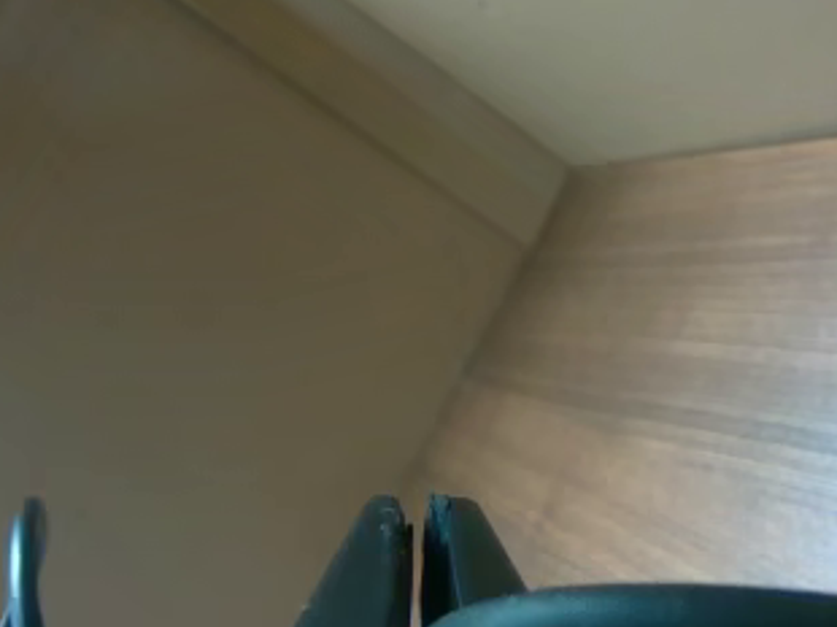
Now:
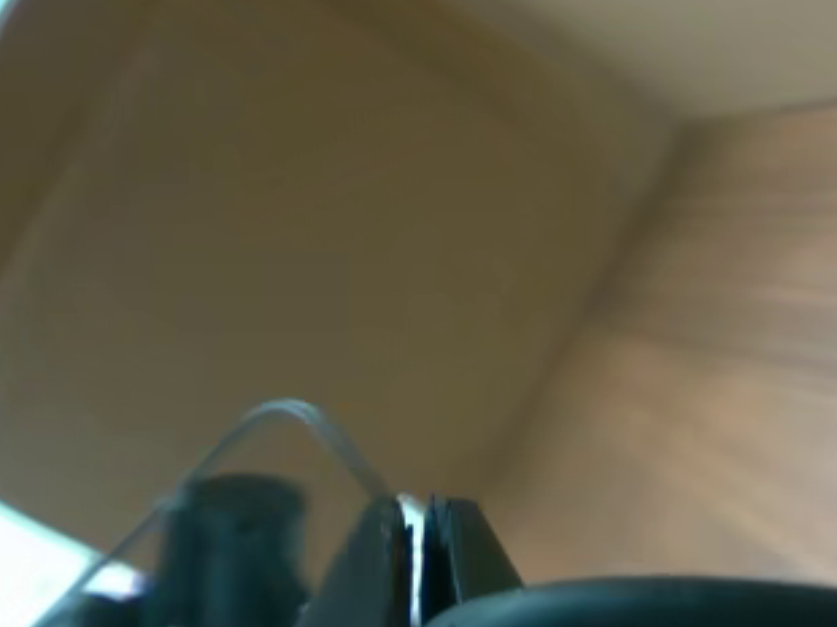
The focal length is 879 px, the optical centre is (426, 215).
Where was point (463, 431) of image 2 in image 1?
[333, 504]
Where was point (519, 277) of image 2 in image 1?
[396, 331]
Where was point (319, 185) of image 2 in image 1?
[174, 229]
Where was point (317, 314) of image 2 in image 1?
[168, 376]
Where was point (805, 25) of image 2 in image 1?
[706, 63]
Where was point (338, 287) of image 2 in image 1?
[194, 345]
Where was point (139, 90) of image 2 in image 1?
out of view
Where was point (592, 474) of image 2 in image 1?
hidden
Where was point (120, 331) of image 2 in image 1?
out of view
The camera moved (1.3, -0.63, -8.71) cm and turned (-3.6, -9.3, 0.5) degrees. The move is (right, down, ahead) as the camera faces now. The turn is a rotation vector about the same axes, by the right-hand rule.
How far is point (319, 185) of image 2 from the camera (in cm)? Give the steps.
Same point in image 1: (174, 229)
Lens distortion: small
With the camera's turn undone = (174, 229) rotated by (3.6, 9.3, -0.5) degrees = (323, 176)
Shift in y = 176 - 185 = -9 px, too small to triangulate
Depth ≈ 100.6 cm
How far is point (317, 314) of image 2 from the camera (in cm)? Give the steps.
Same point in image 1: (168, 376)
Lens distortion: small
With the camera's turn undone = (168, 376) rotated by (3.6, 9.3, -0.5) degrees = (320, 317)
Shift in x = 320 - 317 = 3 px, too small to triangulate
Depth ≈ 101.1 cm
